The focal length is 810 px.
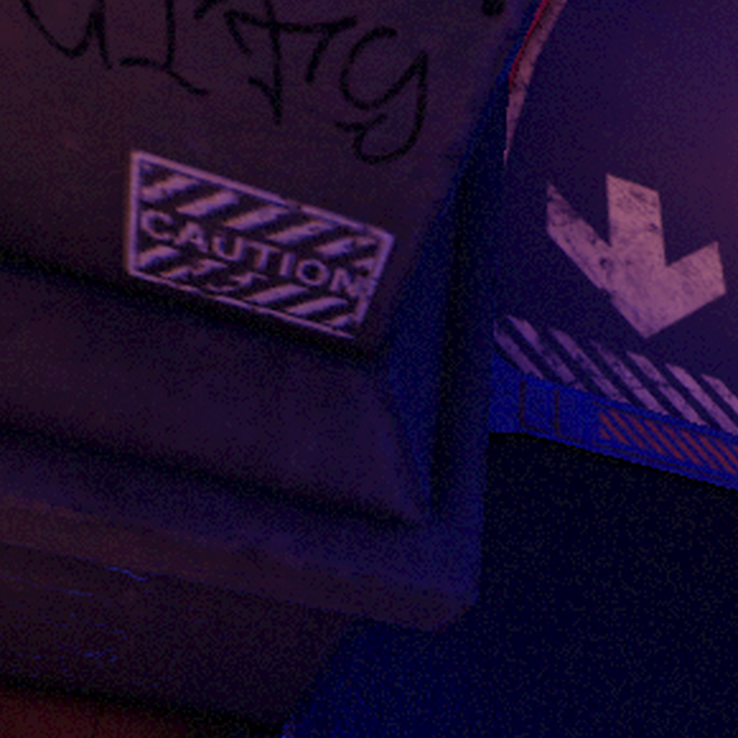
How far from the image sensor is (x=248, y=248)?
3.05 metres

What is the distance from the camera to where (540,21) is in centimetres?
1528

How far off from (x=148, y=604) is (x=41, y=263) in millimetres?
2289

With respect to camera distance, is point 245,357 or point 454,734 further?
point 454,734

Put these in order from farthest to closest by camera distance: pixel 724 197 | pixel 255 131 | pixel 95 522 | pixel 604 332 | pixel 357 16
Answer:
pixel 724 197, pixel 604 332, pixel 95 522, pixel 255 131, pixel 357 16

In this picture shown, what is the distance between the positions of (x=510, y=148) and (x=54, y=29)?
11.0 m

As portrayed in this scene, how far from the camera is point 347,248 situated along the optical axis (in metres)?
2.98

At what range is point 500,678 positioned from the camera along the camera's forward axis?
762cm

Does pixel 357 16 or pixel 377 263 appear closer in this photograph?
pixel 357 16

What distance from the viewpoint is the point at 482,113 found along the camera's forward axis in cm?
249

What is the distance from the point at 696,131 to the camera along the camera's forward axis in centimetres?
1465

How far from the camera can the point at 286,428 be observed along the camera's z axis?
3.48 metres

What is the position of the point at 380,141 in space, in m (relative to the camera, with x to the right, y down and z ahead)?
(0.05, -0.69, 2.62)

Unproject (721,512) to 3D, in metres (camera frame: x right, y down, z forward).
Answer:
(4.37, 1.79, 9.57)

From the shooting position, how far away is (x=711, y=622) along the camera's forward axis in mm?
8597

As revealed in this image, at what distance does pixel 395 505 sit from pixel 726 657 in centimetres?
665

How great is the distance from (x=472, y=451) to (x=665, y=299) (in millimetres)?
8727

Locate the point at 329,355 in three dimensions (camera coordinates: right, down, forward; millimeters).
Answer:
(-149, -42, 3452)

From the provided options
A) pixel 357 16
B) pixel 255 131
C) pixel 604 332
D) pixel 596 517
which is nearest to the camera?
pixel 357 16

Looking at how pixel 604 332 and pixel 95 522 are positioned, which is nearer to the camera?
pixel 95 522

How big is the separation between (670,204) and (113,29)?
12134 mm

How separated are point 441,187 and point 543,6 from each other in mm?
14282

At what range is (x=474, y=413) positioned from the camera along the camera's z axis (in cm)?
412
